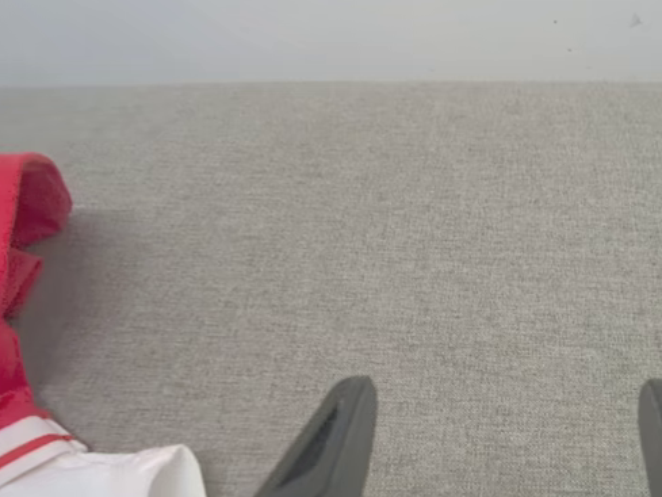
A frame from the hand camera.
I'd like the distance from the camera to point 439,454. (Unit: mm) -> Close to 203 mm.
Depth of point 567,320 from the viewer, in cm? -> 22.9 cm.
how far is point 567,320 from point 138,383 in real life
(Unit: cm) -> It's about 14.9 cm.
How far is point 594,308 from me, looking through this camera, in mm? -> Maybe 230 mm.
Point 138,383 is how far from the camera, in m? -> About 0.246 m.
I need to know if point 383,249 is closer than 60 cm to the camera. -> yes
